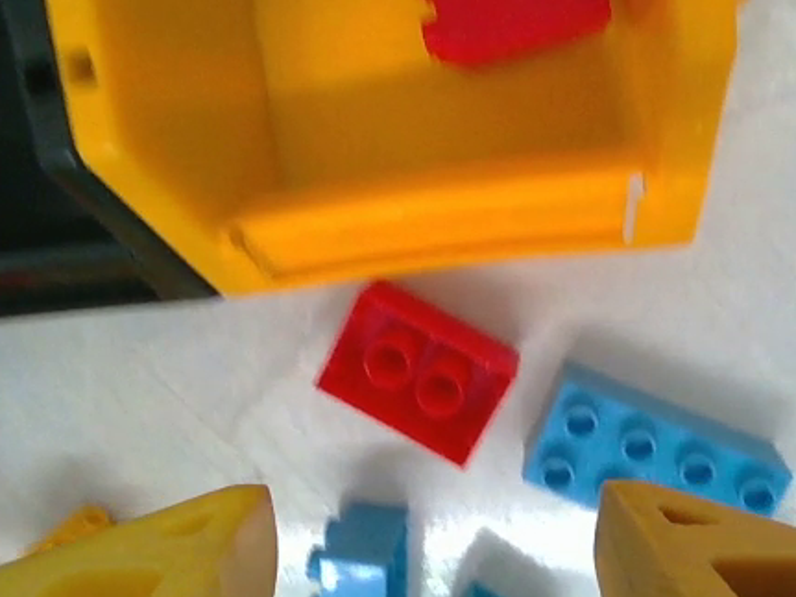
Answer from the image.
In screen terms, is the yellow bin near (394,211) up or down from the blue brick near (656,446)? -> up
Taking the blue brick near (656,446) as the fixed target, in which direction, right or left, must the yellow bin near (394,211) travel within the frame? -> right
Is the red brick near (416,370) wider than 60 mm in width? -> No
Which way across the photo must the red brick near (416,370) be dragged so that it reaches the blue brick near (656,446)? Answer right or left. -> right
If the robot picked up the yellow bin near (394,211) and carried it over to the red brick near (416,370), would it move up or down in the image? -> down
